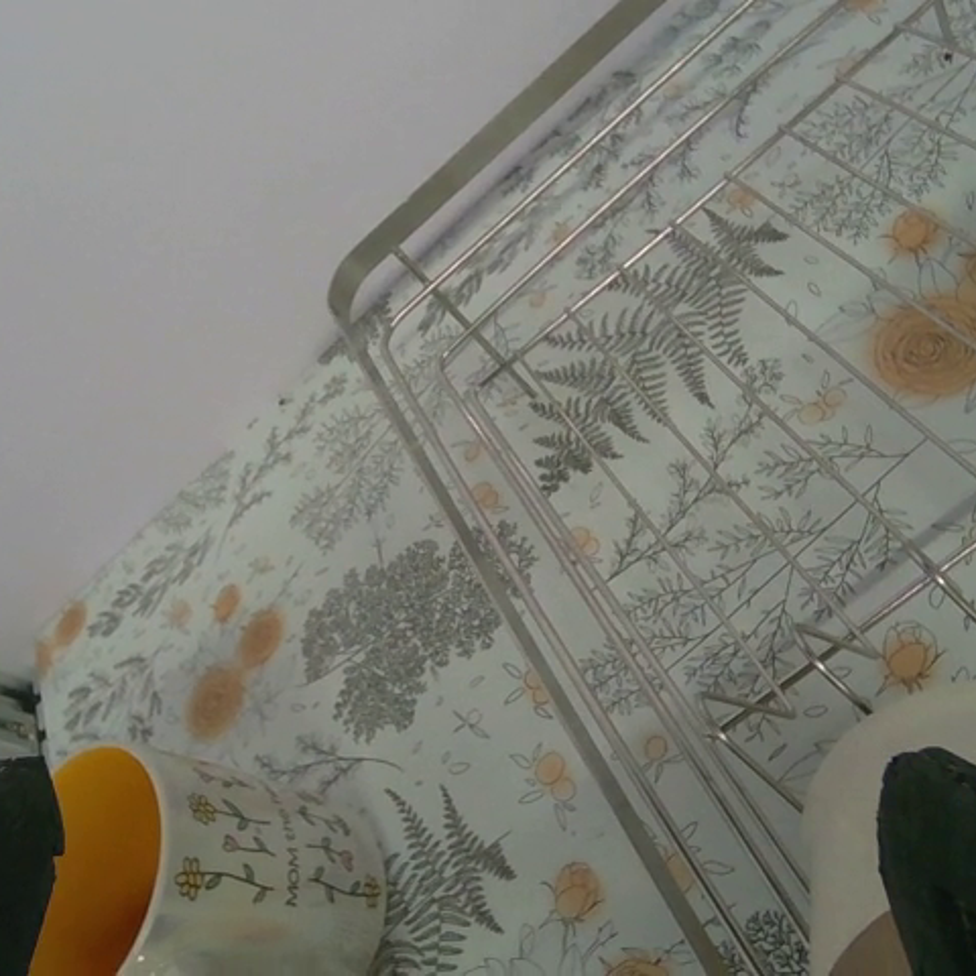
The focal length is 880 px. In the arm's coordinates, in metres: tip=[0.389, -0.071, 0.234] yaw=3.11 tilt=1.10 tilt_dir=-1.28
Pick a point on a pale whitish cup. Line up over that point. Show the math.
Pale whitish cup: pixel (271, 885)
Spot straight below the gripper: (876, 953)
Error right in the picture: about -0.171 m
Error up in the picture: about 0.024 m
Picture right, in the arm's axes = (cos(yaw), sin(yaw)) = (cos(3.11), sin(3.11)) = (-1.000, 0.032)
Picture up, in the arm's axes = (-sin(yaw), cos(yaw)) = (-0.032, -1.000)
Move = error right * picture right + error up * picture up = -0.171 * (-1.000, 0.032) + 0.024 * (-0.032, -1.000) = (0.170, -0.029) m
New position = tip + move = (0.389, -0.071) + (0.170, -0.029) = (0.559, -0.100) m
Length of the move = sqrt(0.170^2 + (-0.029)^2) = 0.172 m
Lined up before moving (within 0.02 m)? 0.172 >= 0.02, so no
